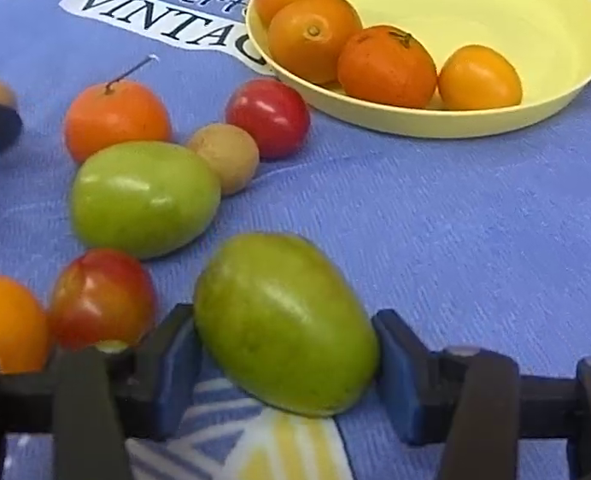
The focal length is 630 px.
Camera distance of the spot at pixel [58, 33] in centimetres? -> From the lens, the spot at pixel [58, 33] is about 29.9 centimetres away.
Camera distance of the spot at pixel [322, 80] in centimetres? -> From the lens, the spot at pixel [322, 80] is about 25.2 centimetres away.
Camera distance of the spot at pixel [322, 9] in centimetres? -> From the lens, the spot at pixel [322, 9] is about 24.6 centimetres away.
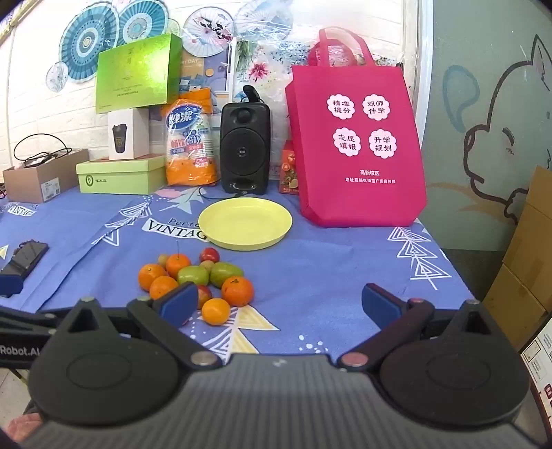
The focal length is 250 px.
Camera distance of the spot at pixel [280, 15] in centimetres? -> From the lens, the spot at pixel [280, 15] is about 51.5 centimetres away.
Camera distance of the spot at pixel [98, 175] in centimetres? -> From the lens, the spot at pixel [98, 175] is about 56.6 centimetres away.
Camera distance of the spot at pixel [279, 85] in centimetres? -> From the lens, the spot at pixel [279, 85] is about 60.7 centimetres away.
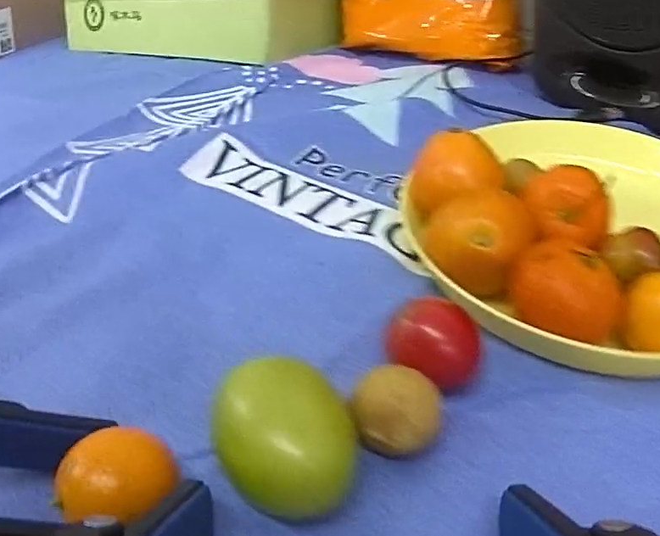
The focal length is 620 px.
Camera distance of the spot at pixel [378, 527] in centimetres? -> From the lens, the spot at pixel [378, 527] is about 14.8 centimetres away.
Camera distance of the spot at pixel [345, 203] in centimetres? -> From the lens, the spot at pixel [345, 203] is about 28.6 centimetres away.
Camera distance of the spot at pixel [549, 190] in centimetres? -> From the lens, the spot at pixel [549, 190] is about 22.9 centimetres away.
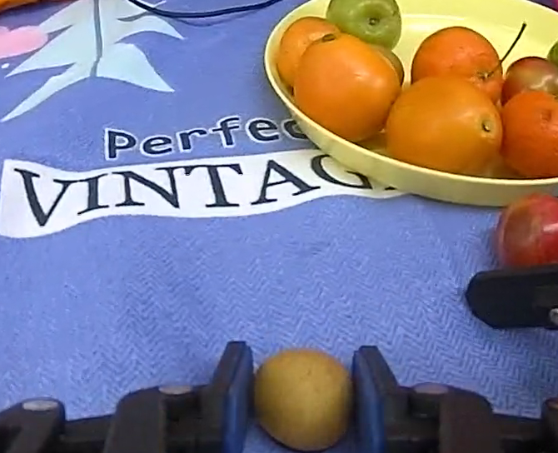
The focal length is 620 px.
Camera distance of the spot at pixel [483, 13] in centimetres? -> From the lens, the spot at pixel [483, 13] is about 32.0 centimetres away.
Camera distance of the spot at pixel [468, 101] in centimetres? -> From the lens, the spot at pixel [468, 101] is about 20.2 centimetres away.
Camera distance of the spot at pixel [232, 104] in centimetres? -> From the lens, the spot at pixel [232, 104] is about 26.0 centimetres away.
